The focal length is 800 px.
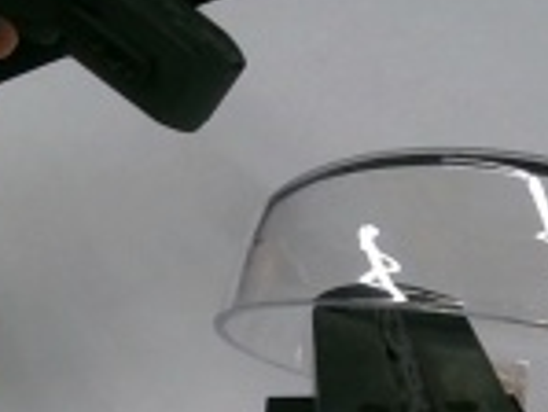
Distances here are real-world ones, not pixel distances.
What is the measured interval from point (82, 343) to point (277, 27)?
10.18 inches

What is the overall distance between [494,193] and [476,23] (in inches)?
15.90

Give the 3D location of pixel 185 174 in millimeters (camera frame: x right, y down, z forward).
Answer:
(-43, -14, 399)

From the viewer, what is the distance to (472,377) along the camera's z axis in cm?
8.0

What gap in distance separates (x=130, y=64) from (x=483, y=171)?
4.91 inches

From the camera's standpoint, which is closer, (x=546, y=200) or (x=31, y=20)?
(x=546, y=200)

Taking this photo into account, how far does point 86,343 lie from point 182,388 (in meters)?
0.048

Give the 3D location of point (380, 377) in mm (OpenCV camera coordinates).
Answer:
(11, 18, 83)

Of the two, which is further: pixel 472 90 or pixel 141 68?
pixel 472 90

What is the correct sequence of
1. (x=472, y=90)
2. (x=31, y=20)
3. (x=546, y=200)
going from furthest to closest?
(x=472, y=90), (x=31, y=20), (x=546, y=200)

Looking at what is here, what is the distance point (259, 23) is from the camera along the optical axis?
0.510m

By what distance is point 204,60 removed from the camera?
20.2 centimetres

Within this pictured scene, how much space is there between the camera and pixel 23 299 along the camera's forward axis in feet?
1.129

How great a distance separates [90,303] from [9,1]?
166mm

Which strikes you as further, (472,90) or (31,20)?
(472,90)

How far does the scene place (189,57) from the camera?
0.659 ft

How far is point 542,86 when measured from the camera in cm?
42.1

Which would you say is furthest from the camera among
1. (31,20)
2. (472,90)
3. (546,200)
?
(472,90)

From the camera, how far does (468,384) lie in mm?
78

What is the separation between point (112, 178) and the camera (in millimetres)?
405

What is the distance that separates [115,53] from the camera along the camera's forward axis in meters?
0.204

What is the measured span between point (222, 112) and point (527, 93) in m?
0.160

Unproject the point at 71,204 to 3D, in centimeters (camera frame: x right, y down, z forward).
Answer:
(-9.7, 0.0, 39.1)
